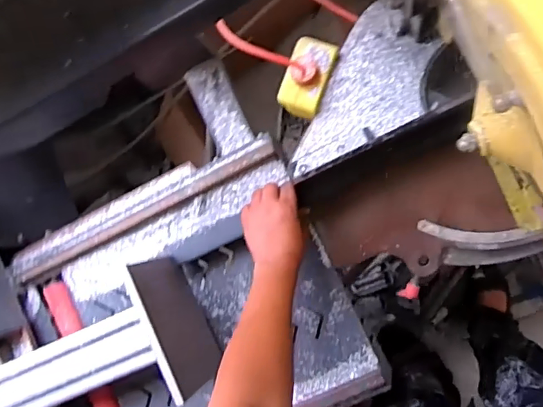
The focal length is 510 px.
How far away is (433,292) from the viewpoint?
1356 mm

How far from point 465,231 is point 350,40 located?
31.9 cm

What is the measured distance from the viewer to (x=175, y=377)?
2.064 feet

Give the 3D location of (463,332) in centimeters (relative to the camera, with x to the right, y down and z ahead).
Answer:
(51.3, 34.5, 132.0)

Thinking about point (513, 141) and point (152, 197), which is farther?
point (152, 197)

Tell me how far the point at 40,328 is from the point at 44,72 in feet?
2.14

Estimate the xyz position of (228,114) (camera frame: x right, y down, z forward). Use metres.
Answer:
(-0.067, -0.141, 0.809)

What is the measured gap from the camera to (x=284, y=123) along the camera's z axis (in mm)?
1403

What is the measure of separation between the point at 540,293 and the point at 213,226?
0.97 m

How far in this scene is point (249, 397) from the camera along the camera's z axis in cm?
45.5

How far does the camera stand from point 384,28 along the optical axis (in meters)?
0.71

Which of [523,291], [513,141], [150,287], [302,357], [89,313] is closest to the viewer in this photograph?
[513,141]

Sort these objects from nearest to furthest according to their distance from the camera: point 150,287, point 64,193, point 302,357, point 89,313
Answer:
point 150,287 < point 302,357 < point 89,313 < point 64,193

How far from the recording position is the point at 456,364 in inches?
52.18

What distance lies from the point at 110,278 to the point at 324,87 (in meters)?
0.45

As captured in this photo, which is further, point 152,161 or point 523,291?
point 152,161

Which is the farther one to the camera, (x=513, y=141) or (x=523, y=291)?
(x=523, y=291)

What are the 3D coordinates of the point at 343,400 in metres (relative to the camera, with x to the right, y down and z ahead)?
(0.105, 0.283, 0.720)

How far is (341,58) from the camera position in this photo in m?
0.73

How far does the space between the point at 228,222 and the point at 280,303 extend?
0.777ft

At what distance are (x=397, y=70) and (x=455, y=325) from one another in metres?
0.88

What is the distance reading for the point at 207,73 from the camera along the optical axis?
2.681ft

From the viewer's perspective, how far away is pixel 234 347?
1.707 ft
